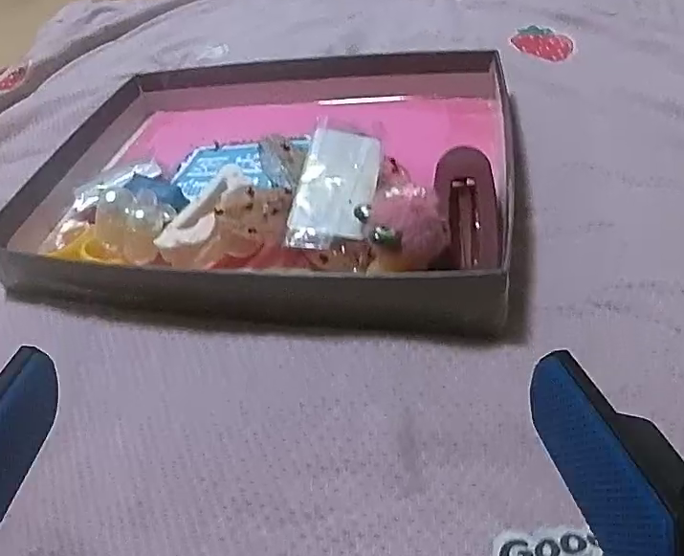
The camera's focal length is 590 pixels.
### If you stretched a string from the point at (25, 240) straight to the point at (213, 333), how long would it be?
166 mm

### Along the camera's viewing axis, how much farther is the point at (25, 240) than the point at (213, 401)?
92 mm

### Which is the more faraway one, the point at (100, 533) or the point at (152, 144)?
The point at (152, 144)

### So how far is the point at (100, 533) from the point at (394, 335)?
156 mm

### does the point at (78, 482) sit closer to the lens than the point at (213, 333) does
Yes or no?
Yes

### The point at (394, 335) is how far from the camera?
269 mm

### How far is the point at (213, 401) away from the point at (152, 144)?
259 mm

